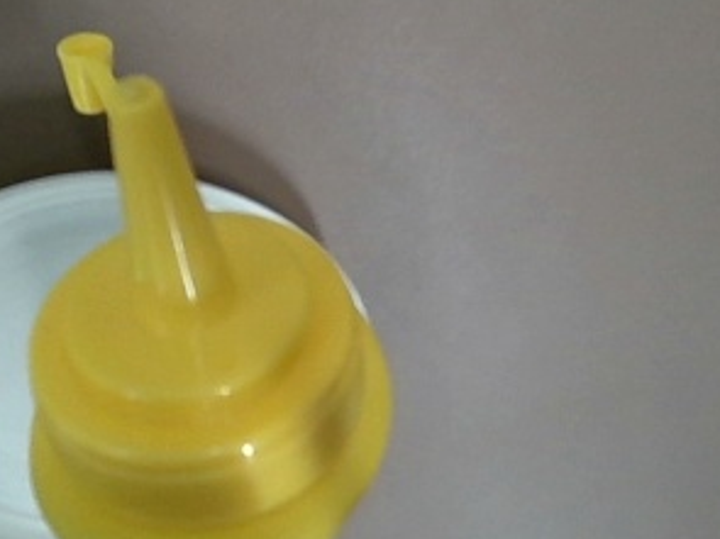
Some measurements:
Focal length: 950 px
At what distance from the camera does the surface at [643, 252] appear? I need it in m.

0.403 m

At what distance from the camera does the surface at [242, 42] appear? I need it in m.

0.306 m

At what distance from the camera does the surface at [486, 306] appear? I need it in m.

0.399 m

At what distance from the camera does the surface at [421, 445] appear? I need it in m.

0.438 m

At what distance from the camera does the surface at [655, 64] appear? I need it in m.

0.351 m

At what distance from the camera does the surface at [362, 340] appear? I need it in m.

0.117 m

